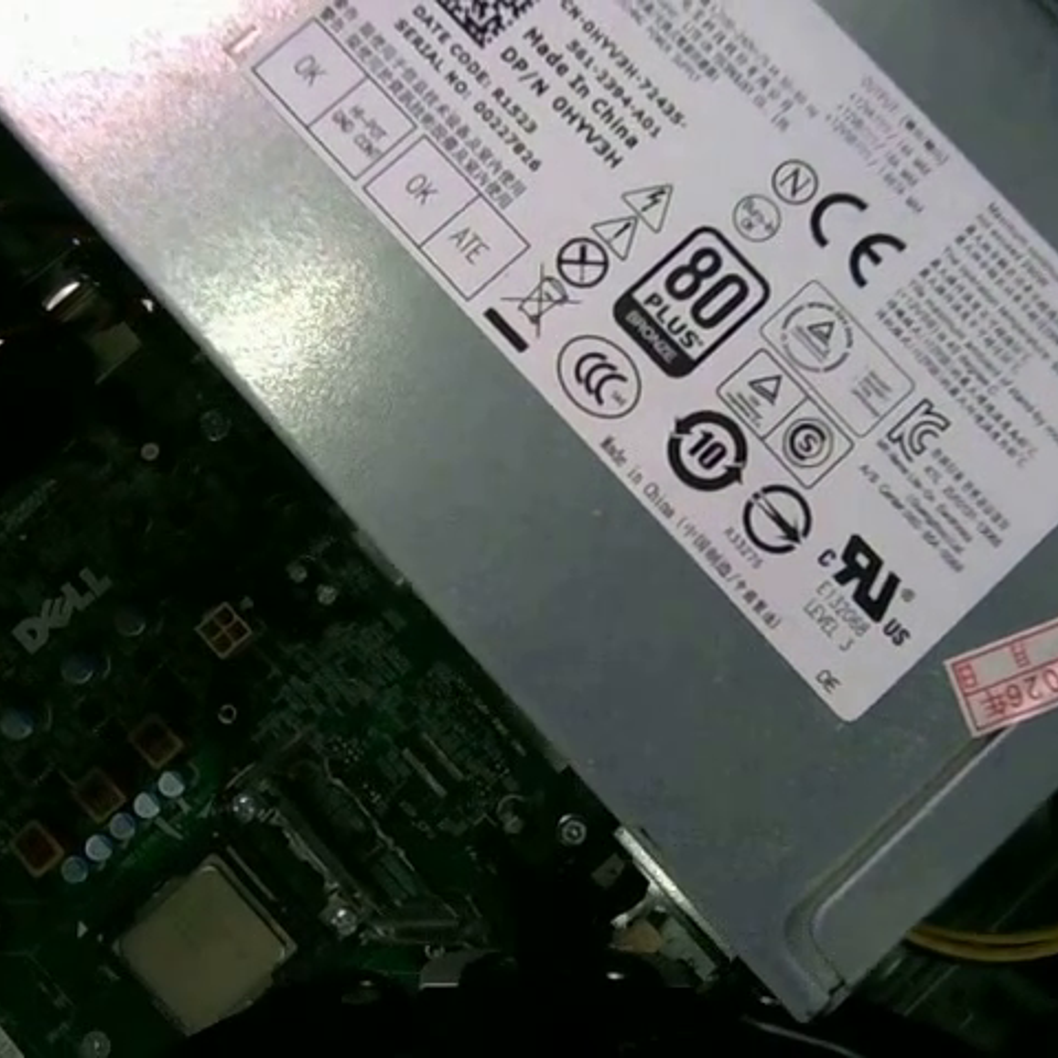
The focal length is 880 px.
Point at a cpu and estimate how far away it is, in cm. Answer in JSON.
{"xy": [203, 940], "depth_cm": 20.3}
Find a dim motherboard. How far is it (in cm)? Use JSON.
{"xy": [45, 660], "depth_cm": 21.2}
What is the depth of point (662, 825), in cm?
7.2
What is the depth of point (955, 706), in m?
0.073
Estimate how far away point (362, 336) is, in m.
0.075
